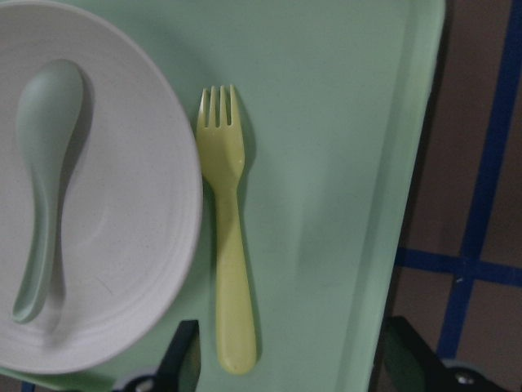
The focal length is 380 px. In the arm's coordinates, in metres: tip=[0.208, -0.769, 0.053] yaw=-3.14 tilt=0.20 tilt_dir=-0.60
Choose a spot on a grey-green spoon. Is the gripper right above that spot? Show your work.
Grey-green spoon: pixel (50, 104)
Where the gripper would land: (300, 302)
Error right in the picture ~ -0.133 m
Error up in the picture ~ 0.112 m
Picture right, in the arm's axes = (cos(yaw), sin(yaw)) = (cos(-3.14), sin(-3.14)) = (-1.000, -0.002)
Picture up, in the arm's axes = (-sin(yaw), cos(yaw)) = (0.002, -1.000)
Move = error right * picture right + error up * picture up = -0.133 * (-1.000, -0.002) + 0.112 * (0.002, -1.000) = (0.133, -0.112) m
Goal = tip + move = (0.208, -0.769) + (0.133, -0.112) = (0.341, -0.881) m
Length of the move = sqrt(0.133**2 + (-0.112)**2) = 0.174 m
Lined up (within 0.02 m)? 0.174 >= 0.02, so no
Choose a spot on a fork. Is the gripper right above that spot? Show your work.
Fork: pixel (220, 140)
Where the gripper would land: (300, 302)
Error right in the picture ~ -0.040 m
Error up in the picture ~ 0.089 m
Picture right, in the arm's axes = (cos(yaw), sin(yaw)) = (cos(-3.14), sin(-3.14)) = (-1.000, -0.002)
Picture up, in the arm's axes = (-sin(yaw), cos(yaw)) = (0.002, -1.000)
Move = error right * picture right + error up * picture up = -0.040 * (-1.000, -0.002) + 0.089 * (0.002, -1.000) = (0.040, -0.089) m
Goal = tip + move = (0.208, -0.769) + (0.040, -0.089) = (0.248, -0.858) m
Length of the move = sqrt(0.040**2 + (-0.089)**2) = 0.098 m
Lined up (within 0.02 m)? 0.098 >= 0.02, so no
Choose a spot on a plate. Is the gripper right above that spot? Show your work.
Plate: pixel (131, 210)
Where the gripper would land: (300, 302)
Error right in the picture ~ -0.096 m
Error up in the picture ~ 0.053 m
Picture right, in the arm's axes = (cos(yaw), sin(yaw)) = (cos(-3.14), sin(-3.14)) = (-1.000, -0.002)
Picture up, in the arm's axes = (-sin(yaw), cos(yaw)) = (0.002, -1.000)
Move = error right * picture right + error up * picture up = -0.096 * (-1.000, -0.002) + 0.053 * (0.002, -1.000) = (0.096, -0.053) m
Goal = tip + move = (0.208, -0.769) + (0.096, -0.053) = (0.304, -0.822) m
Length of the move = sqrt(0.096**2 + (-0.053)**2) = 0.110 m
Lined up (within 0.02 m)? 0.110 >= 0.02, so no
